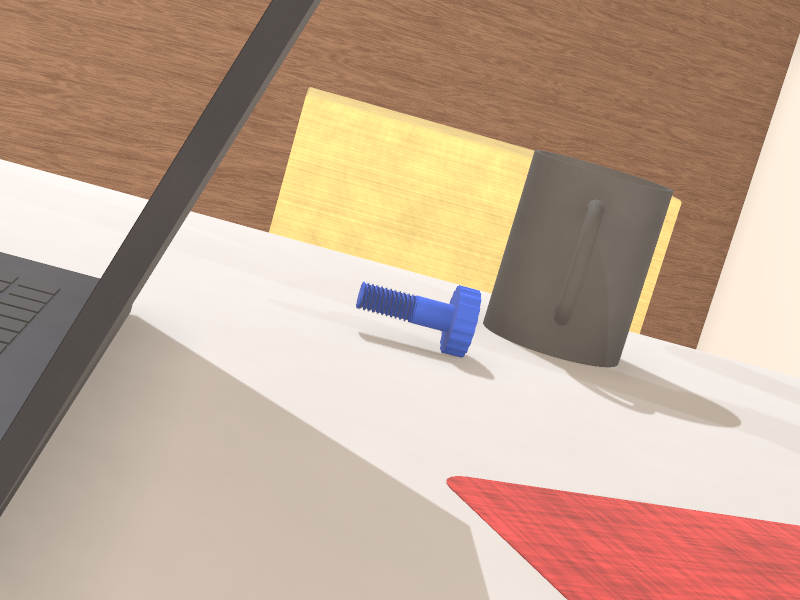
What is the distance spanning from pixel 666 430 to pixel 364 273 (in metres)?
0.283

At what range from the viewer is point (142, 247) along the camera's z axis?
35.4 cm

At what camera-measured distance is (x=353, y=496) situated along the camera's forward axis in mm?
538

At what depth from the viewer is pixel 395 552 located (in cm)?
49.3

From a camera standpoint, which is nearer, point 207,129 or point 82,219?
point 207,129

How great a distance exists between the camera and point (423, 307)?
81.5cm

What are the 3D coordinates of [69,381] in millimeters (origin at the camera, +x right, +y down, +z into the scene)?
(-79, 20, 360)

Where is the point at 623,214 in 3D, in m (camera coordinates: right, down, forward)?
(0.133, -0.051, 0.892)

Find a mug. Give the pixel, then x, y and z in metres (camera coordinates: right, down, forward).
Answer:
(576, 259), at (0.101, -0.023, 0.860)

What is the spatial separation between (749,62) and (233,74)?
478.9cm

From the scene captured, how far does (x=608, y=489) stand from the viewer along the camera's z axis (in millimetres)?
645

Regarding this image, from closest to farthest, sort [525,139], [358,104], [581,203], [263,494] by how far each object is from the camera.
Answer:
1. [263,494]
2. [581,203]
3. [358,104]
4. [525,139]

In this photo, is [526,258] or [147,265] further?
[526,258]

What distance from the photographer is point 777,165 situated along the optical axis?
5016 mm

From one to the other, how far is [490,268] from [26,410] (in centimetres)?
297.1

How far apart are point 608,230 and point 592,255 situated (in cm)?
1.8

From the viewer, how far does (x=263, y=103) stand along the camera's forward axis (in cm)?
402.5

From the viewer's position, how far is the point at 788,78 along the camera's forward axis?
197.86 inches
